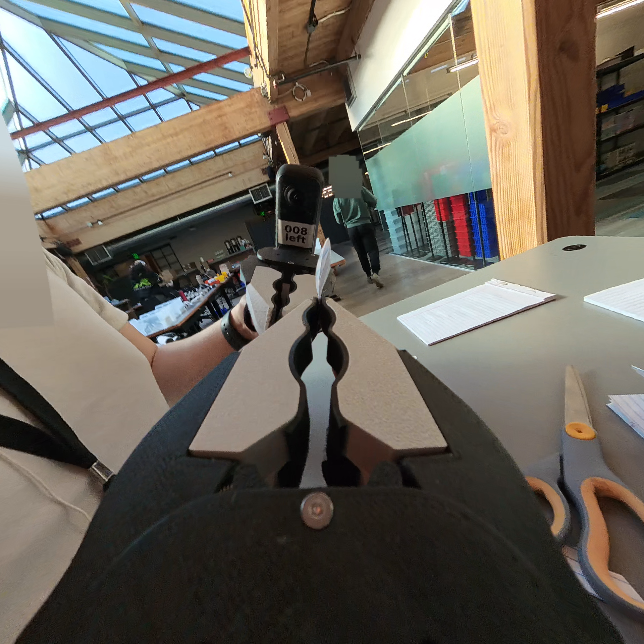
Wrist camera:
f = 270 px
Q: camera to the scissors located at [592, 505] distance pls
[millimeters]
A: Approximately 167 mm.
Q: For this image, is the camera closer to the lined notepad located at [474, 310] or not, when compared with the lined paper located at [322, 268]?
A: no
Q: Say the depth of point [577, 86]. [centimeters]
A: Approximately 65.3 cm.
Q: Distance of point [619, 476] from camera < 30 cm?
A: yes
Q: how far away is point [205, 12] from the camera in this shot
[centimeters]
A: Point [205, 12] sits about 416.8 cm away.
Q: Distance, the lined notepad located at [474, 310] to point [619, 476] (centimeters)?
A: It's about 29.3 cm.
